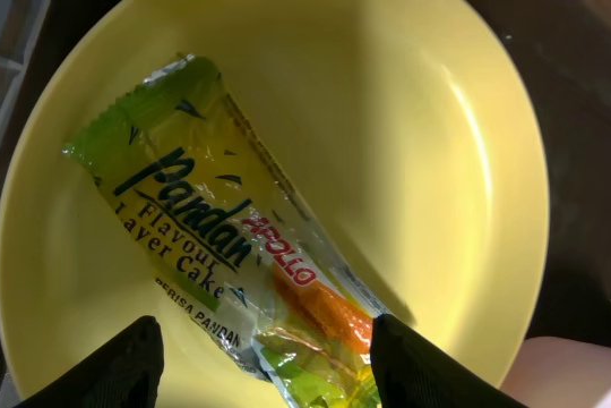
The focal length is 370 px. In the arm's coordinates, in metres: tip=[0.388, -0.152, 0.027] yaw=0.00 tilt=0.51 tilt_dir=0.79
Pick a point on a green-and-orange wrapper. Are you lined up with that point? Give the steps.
Green-and-orange wrapper: at (237, 245)
Going straight down, the gripper lands at: (237, 309)
Error right in the image ≈ 0.000 m
Error up in the image ≈ 0.019 m
Image right, in the arm's axes = (cos(yaw), sin(yaw)) = (cos(0.00), sin(0.00)) = (1.000, 0.000)
Image up, in the arm's axes = (-sin(yaw), cos(yaw)) = (0.000, 1.000)
Move = error right * image right + error up * image up = 0.000 * (1.000, 0.000) + 0.019 * (0.000, 1.000) = (0.000, 0.019) m
Goal = tip + move = (0.388, -0.152) + (0.000, 0.019) = (0.388, -0.133) m
Distance to move = sqrt(0.000^2 + 0.019^2) = 0.019 m
Lined up (within 0.02 m)? 0.019 < 0.02, so yes
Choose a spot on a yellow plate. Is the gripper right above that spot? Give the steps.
Yellow plate: at (441, 170)
Going straight down, the gripper lands at: (237, 309)
Error right in the image ≈ 0.085 m
Error up in the image ≈ 0.042 m
Image right, in the arm's axes = (cos(yaw), sin(yaw)) = (cos(0.00), sin(0.00)) = (1.000, 0.000)
Image up, in the arm's axes = (-sin(yaw), cos(yaw)) = (0.000, 1.000)
Move = error right * image right + error up * image up = 0.085 * (1.000, 0.000) + 0.042 * (0.000, 1.000) = (0.085, 0.042) m
Goal = tip + move = (0.388, -0.152) + (0.085, 0.042) = (0.473, -0.110) m
Distance to move = sqrt(0.085^2 + 0.042^2) = 0.095 m
Lined up (within 0.02 m)? 0.095 >= 0.02, so no
